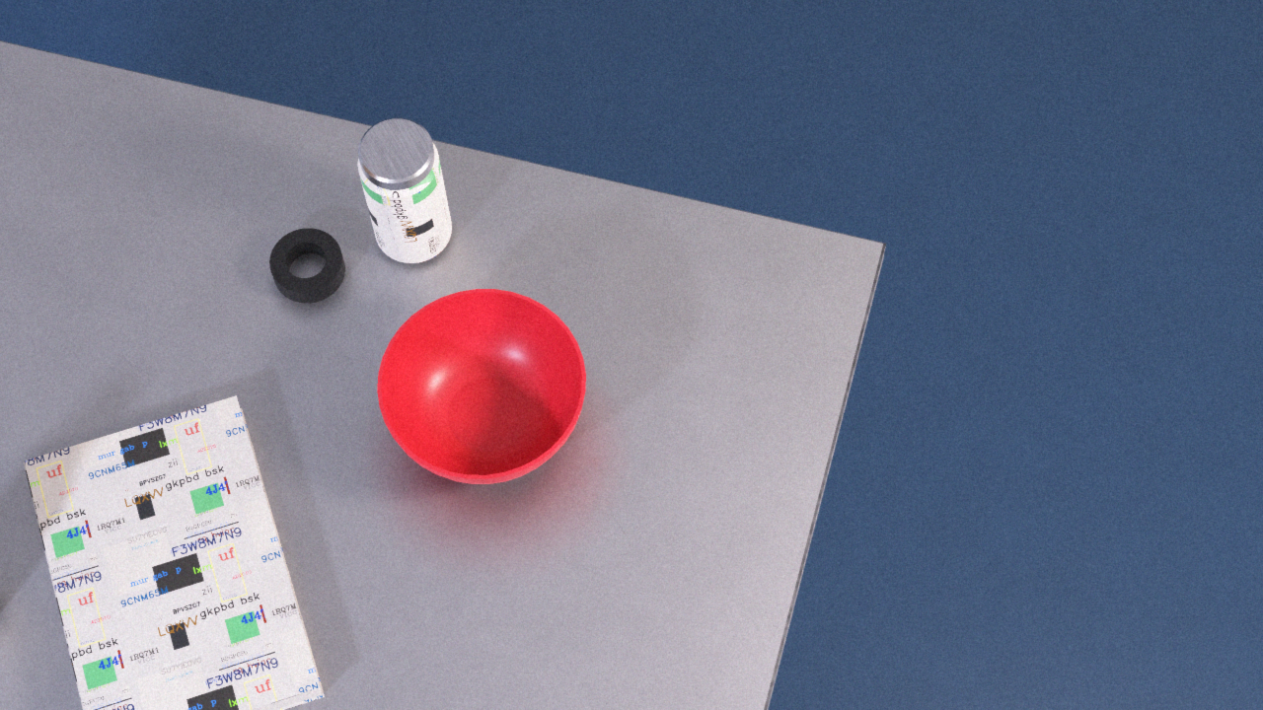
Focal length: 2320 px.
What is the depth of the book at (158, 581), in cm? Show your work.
Actual size ≈ 16.9 cm
Endpoints: (59, 610), (281, 546)
Size in the image = √((281 − 59)² + (610 − 546)²) = 231 px
Depth = focal length × actual size ÷ size in the image = 2320 × 16.9 ÷ 231 = 169.7 cm
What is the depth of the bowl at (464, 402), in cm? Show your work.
Actual size ≈ 15.4 cm
Endpoints: (411, 456), (554, 313)
Size in the image = √((554 − 411)² + (456 − 313)²) = 202 px
Depth = focal length × actual size ÷ size in the image = 2320 × 15.4 ÷ 202 = 176.9 cm
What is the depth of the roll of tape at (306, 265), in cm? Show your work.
Actual size ≈ 5.6 cm
Endpoints: (273, 275), (341, 255)
Size in the image = √((341 − 273)² + (275 − 255)²) = 71 px
Depth = focal length × actual size ÷ size in the image = 2320 × 5.6 ÷ 71 = 183.0 cm
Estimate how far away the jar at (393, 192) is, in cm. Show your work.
Actual size ≈ 5.9 cm
Endpoints: (366, 199), (442, 181)
Size in the image = √((442 − 366)² + (199 − 181)²) = 78 px
Depth = focal length × actual size ÷ size in the image = 2320 × 5.9 ÷ 78 = 175.5 cm
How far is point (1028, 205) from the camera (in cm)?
287.9
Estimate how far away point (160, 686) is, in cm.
169.4
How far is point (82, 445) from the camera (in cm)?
177.6
